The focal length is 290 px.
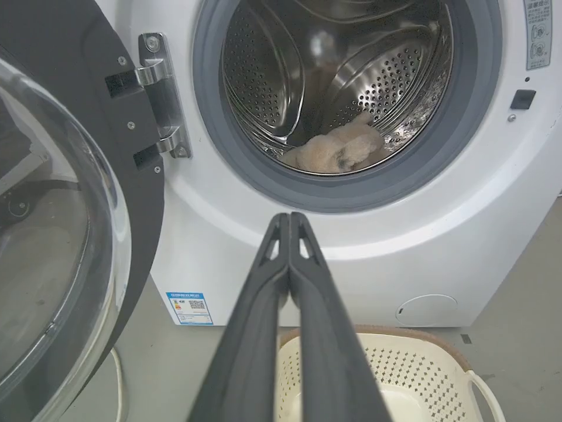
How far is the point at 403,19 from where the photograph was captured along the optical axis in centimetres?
55.3

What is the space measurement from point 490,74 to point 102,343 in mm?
446

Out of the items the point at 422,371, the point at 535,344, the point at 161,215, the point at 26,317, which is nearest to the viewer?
the point at 26,317

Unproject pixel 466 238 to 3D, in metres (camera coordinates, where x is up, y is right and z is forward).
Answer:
(-0.042, 0.274, 0.404)

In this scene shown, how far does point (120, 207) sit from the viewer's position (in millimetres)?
234

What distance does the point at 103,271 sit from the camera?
247 mm

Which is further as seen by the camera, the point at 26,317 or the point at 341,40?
the point at 341,40

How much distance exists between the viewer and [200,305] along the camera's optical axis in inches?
21.60

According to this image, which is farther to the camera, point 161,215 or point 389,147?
point 389,147

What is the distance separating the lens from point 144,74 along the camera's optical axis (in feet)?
0.94

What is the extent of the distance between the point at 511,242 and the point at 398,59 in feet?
1.42

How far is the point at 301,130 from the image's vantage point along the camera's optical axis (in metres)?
0.72

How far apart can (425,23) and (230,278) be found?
629mm

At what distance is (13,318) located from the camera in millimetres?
254

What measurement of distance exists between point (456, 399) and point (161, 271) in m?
0.49

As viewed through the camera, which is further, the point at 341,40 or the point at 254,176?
the point at 341,40

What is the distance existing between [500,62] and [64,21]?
0.40 meters

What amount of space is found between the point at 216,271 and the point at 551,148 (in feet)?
1.63

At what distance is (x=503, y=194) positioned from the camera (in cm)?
35.3

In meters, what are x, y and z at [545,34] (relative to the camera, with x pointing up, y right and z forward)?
(0.180, 0.269, 0.257)

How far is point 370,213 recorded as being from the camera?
0.41 metres

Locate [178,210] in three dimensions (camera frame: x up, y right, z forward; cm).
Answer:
(0.0, -14.3, 40.8)

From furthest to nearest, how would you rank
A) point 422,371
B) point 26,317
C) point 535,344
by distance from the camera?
point 535,344 → point 422,371 → point 26,317
